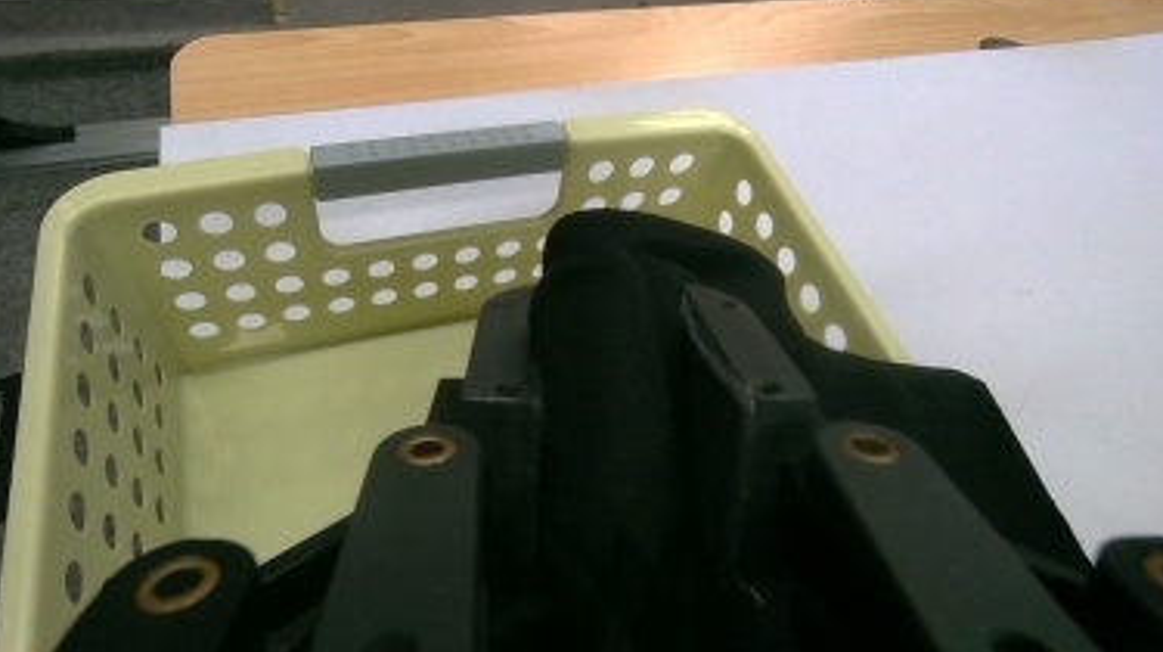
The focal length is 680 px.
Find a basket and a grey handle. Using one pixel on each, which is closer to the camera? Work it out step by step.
Basket: pixel (246, 343), depth ≈ 23.3 cm
Grey handle: pixel (386, 166), depth ≈ 19.7 cm
Compare the depths: 19.7 < 23.3
Answer: grey handle
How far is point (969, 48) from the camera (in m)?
0.477
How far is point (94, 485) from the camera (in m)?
0.153
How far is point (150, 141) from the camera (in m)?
1.080
